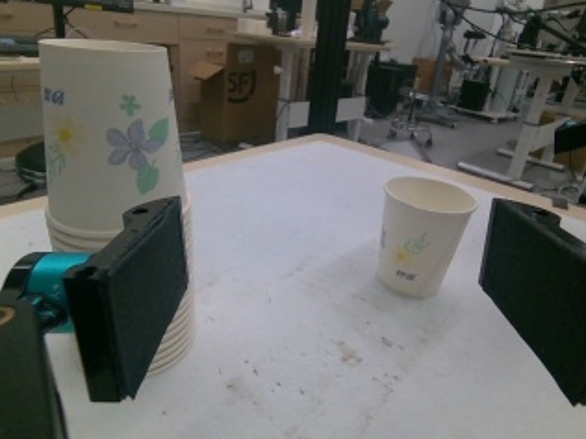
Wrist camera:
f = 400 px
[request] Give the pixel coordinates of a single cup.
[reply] 420,236
